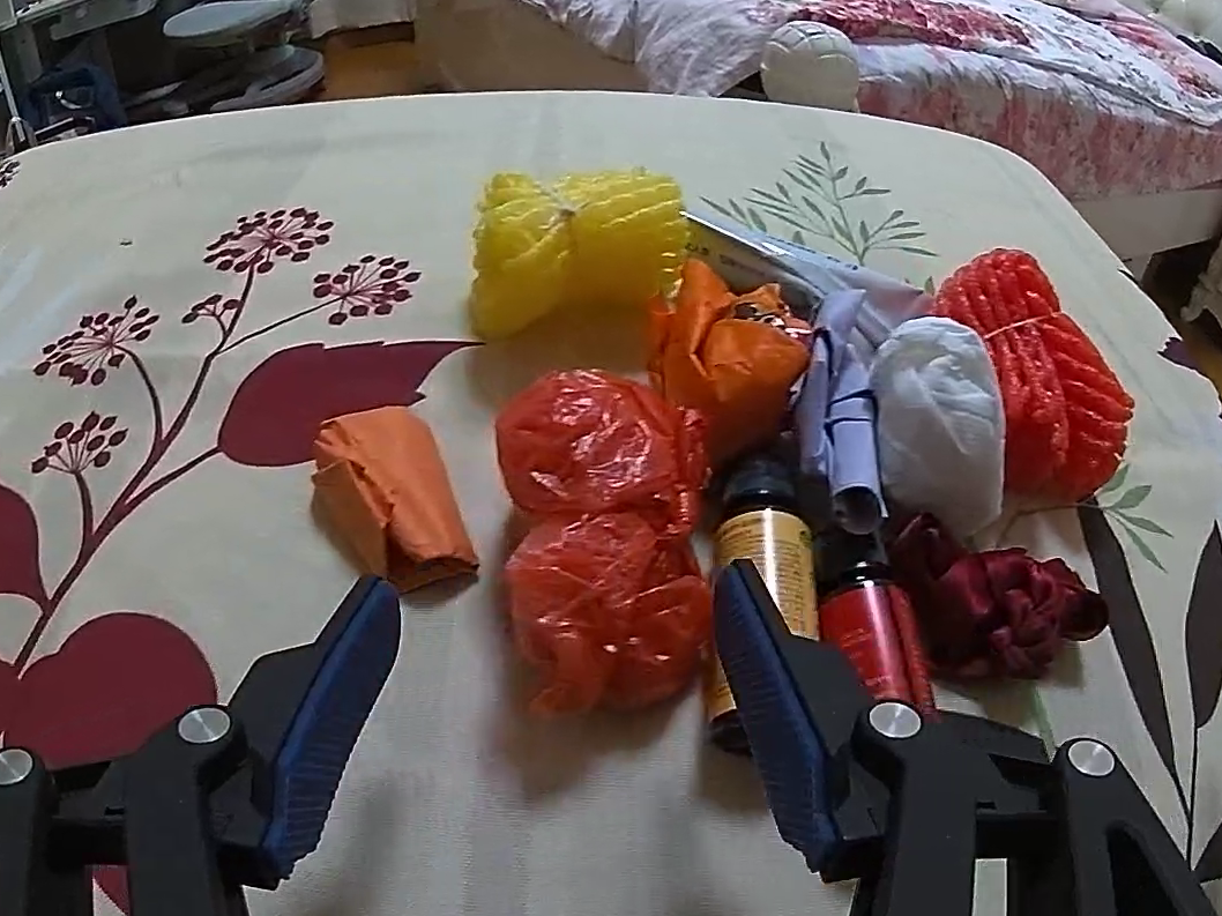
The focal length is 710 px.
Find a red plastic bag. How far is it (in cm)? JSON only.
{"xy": [604, 583], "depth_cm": 12.7}
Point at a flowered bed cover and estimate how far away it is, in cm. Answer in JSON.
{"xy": [970, 36], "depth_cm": 67.1}
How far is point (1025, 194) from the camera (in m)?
0.34
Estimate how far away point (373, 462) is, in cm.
17.0
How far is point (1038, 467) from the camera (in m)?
0.16
